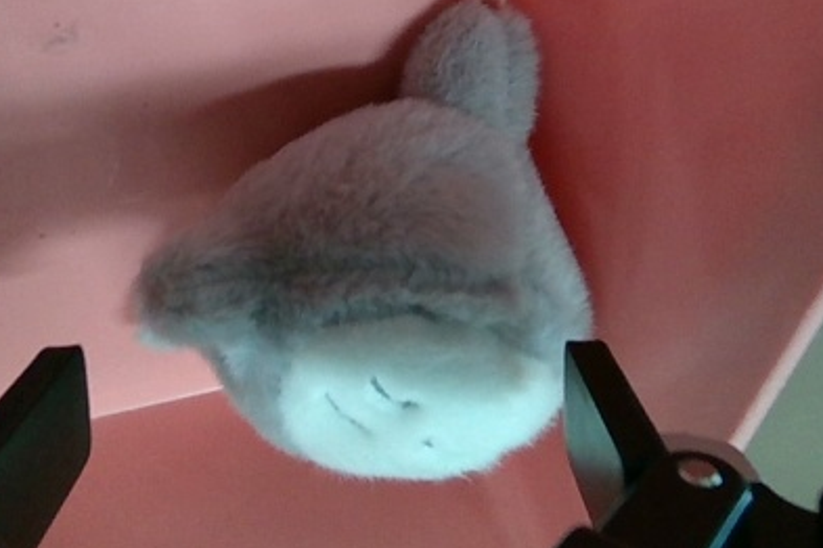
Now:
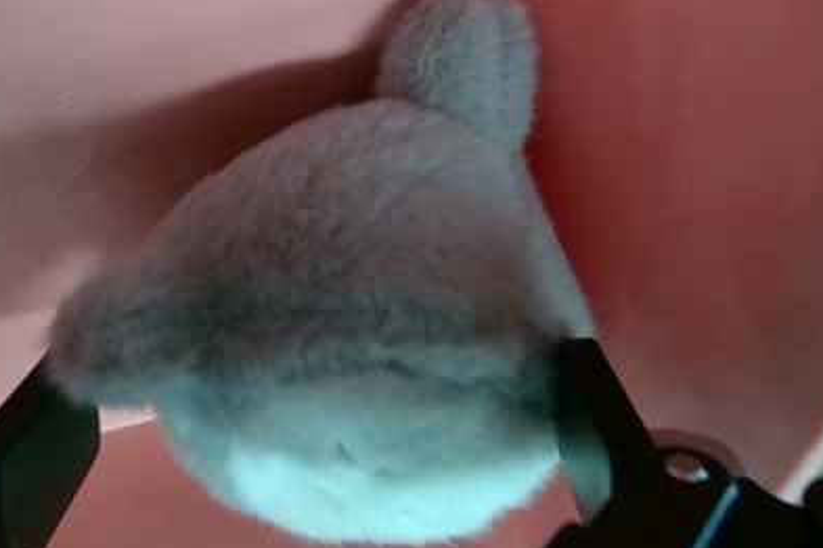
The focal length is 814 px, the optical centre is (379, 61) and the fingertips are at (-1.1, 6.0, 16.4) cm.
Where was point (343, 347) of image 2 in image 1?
[379, 293]
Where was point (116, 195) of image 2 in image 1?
[179, 181]
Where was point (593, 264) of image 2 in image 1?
[586, 241]
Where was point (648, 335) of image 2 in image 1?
[633, 300]
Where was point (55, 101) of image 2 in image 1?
[134, 99]
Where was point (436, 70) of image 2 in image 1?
[453, 73]
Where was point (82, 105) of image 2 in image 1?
[156, 103]
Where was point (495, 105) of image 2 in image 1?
[503, 104]
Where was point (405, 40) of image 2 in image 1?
[426, 50]
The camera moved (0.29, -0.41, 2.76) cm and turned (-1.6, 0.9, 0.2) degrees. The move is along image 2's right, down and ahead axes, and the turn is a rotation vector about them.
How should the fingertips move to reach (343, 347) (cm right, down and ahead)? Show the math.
In image 1: (379, 293)
Lens distortion: small
Without the rotation = (379, 293) rotated by (1.6, -0.9, -0.2) degrees = (367, 269)
Parallax in y = 269 - 347 = -78 px
Pixels from centre = 269 - 61 = 208 px
Depth = (focal length * move down - pixels from centre * move ahead) / parallax = (814 * (-0.41) - 208 * 2.76) / (-78) = (-333.74 - 574.08) / (-78) = -907.82 / (-78) = 11.6 cm
Right of the camera = (x - centre x) * depth / focal length = (343 - 379) * 11.6 / 814 = -0.5 cm
Down from the camera = (y - centre y) * depth / focal length = (347 - 61) * 11.6 / 814 = 4.1 cm
Offset = (right, down, depth) - fingertips = (-0.5, 4.1, 11.6) - (-1.1, 6.0, 16.4) = (0.6, -1.9, -4.8) cm
Between the fingers? no
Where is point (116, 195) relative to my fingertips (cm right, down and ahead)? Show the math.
In image 1: (179, 181)
Lens distortion: small
Without the rotation = (179, 181) rotated by (1.6, -0.9, -0.2) degrees = (167, 159)
Parallax in x = 167 - 116 = 51 px
Pixels from centre = 167 - 379 = -212 px
Depth = (focal length * move right - pixels from centre * move ahead) / parallax = (814 * 0.29 - (-212) * 2.76) / 51 = (236.06 - (-585.12)) / 51 = 821.18 / 51 = 16.1 cm
Right of the camera = (x - centre x) * depth / focal length = (116 - 379) * 16.1 / 814 = -5.2 cm
Down from the camera = (y - centre y) * depth / focal length = (195 - 61) * 16.1 / 814 = 2.7 cm
Offset = (right, down, depth) - fingertips = (-5.2, 2.7, 16.1) - (-1.1, 6.0, 16.4) = (-4.1, -3.3, -0.3) cm
Between the fingers? no
